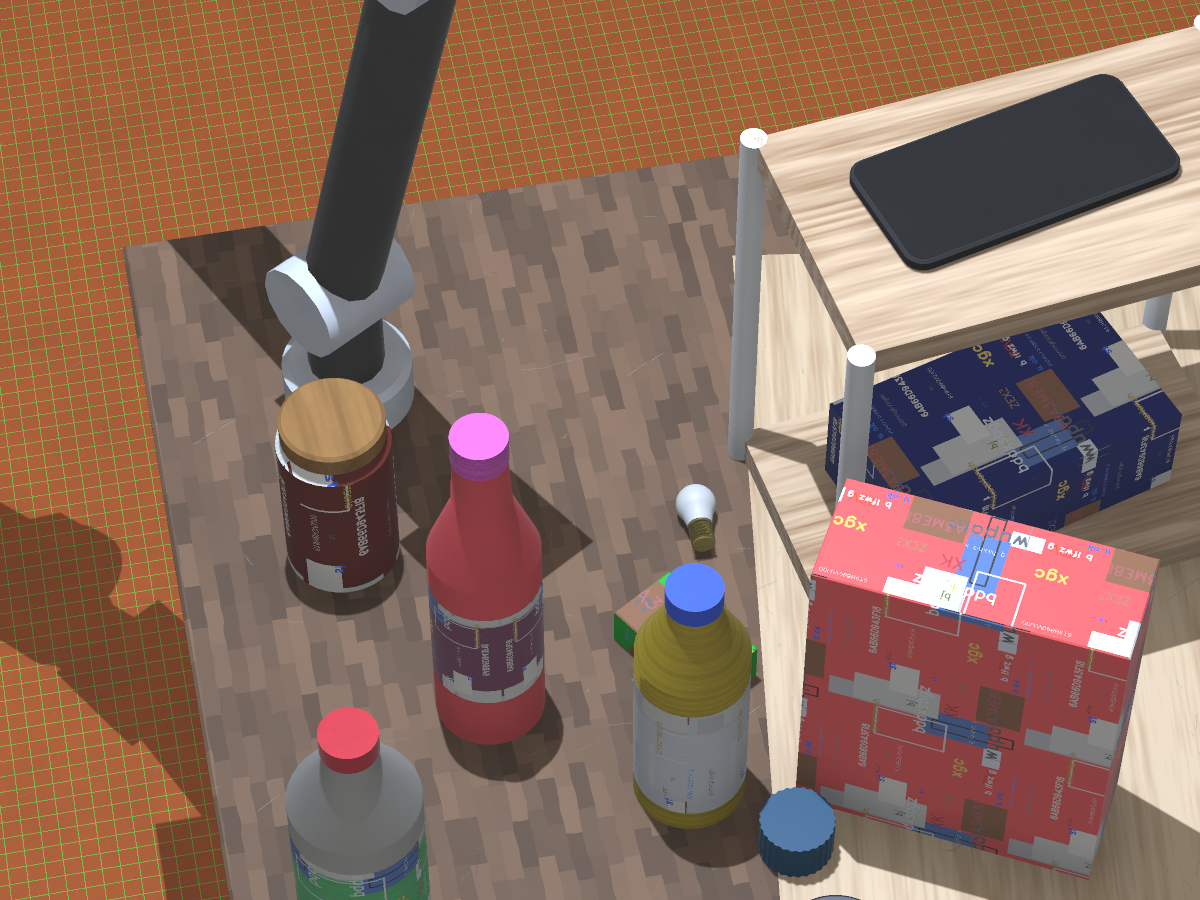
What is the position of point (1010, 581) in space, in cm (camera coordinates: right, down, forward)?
(20.2, 6.5, 185.8)

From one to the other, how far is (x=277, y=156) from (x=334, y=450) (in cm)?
124.8

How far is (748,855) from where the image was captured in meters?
2.000

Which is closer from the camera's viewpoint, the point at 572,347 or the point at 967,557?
the point at 967,557

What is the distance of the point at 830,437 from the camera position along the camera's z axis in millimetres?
2108

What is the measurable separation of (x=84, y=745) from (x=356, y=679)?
2.735 feet

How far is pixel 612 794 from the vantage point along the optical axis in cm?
202.4

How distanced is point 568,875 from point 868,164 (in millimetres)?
405

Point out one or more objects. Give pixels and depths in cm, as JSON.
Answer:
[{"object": "bulb", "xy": [698, 515], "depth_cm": 211.6}, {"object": "box", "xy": [1022, 426], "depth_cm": 207.8}]

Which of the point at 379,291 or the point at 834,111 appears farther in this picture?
the point at 834,111

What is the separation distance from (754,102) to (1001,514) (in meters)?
1.247

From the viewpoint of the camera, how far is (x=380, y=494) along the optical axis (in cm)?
204.9

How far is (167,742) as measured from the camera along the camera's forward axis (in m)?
2.859

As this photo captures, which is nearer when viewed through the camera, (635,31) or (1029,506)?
(1029,506)

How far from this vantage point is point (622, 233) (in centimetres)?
227.0

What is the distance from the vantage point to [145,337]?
7.286 feet

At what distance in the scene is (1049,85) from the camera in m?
1.982

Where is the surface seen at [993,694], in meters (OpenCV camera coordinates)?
(0.196, 0.122, 1.888)
